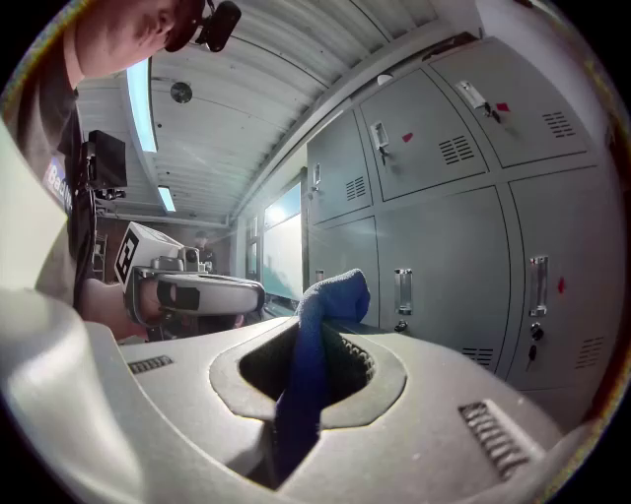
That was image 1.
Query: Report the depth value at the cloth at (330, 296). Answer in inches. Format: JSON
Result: {"value_in": 4.0}
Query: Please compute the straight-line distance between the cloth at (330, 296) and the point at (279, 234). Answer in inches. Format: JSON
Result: {"value_in": 99.5}
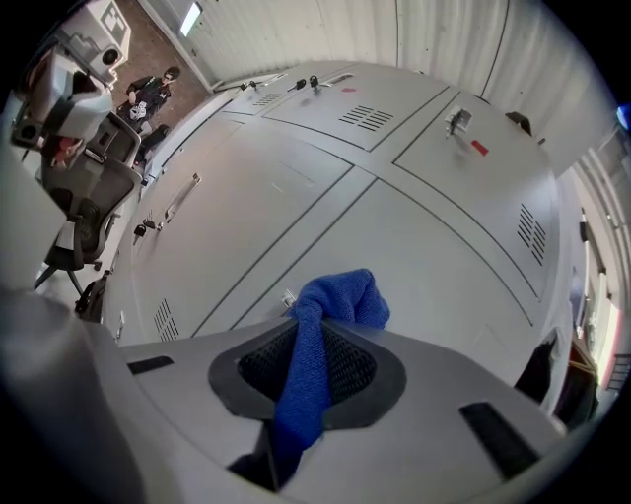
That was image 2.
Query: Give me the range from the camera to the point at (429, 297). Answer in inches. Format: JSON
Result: {"value_in": 4.1}
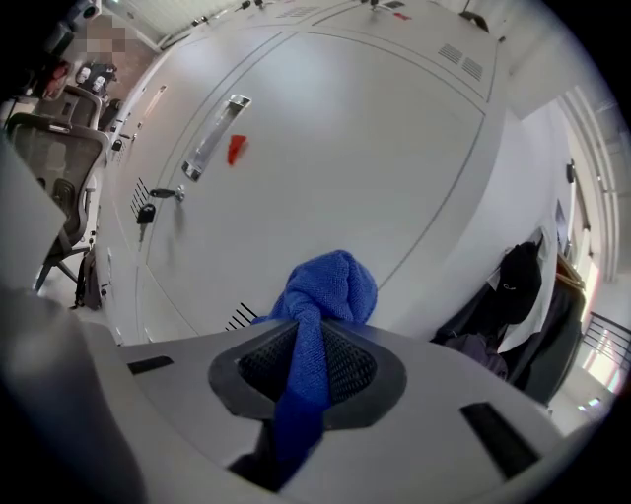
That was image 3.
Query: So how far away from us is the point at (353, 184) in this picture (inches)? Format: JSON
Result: {"value_in": 4.1}
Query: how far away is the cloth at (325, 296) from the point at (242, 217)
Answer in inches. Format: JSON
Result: {"value_in": 3.8}
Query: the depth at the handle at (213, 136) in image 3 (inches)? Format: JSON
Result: {"value_in": 4.7}
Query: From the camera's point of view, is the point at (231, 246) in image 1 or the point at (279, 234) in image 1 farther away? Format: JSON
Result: {"value": "point at (231, 246) in image 1"}
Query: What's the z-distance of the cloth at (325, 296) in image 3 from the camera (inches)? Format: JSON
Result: {"value_in": 4.3}
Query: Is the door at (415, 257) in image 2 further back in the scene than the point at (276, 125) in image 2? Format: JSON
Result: {"value": false}
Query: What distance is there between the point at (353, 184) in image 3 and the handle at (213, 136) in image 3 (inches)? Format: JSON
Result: {"value_in": 6.2}
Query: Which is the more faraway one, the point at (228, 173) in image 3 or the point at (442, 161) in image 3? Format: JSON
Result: {"value": "point at (228, 173) in image 3"}
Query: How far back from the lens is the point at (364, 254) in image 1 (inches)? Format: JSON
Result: {"value_in": 16.1}
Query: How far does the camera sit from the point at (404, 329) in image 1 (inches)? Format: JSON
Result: {"value_in": 11.6}
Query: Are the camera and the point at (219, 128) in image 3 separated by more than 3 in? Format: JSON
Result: {"value": true}
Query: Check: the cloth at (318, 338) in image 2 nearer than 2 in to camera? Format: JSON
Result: {"value": false}
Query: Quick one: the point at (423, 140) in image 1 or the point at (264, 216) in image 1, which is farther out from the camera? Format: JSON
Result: {"value": "point at (264, 216) in image 1"}
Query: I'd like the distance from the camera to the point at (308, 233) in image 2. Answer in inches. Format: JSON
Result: {"value_in": 5.7}
